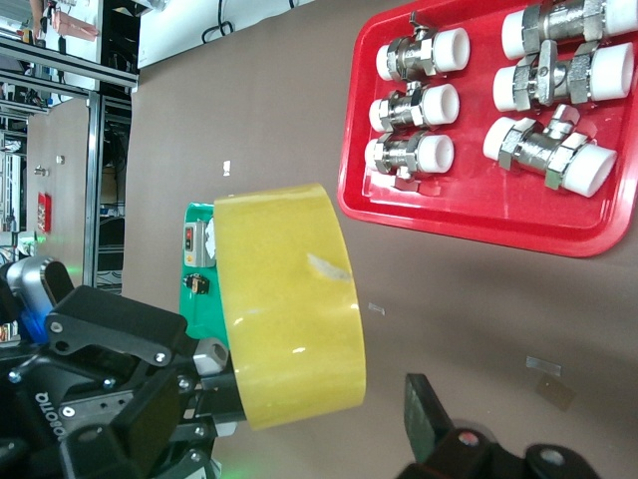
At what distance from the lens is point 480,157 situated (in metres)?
0.414

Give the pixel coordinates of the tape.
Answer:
[290, 300]

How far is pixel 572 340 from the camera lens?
35.6 cm

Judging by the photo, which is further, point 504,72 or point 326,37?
point 326,37

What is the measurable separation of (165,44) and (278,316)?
1.212m

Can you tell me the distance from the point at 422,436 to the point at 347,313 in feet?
0.149

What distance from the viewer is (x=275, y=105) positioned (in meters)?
0.702

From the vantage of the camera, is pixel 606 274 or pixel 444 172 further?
pixel 444 172

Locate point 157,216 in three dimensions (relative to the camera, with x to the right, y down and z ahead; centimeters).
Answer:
(-48.5, -7.4, 113.3)

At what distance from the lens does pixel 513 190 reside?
1.275 feet

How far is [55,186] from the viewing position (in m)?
2.474

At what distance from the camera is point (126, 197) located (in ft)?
4.452

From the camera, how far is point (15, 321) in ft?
0.677

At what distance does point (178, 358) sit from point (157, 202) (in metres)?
1.068

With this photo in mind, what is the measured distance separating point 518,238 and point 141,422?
0.355 meters

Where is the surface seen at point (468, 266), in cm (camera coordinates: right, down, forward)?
(16.4, 2.9, 43.1)

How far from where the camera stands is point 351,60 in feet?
1.855

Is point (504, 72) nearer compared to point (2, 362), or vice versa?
point (2, 362)
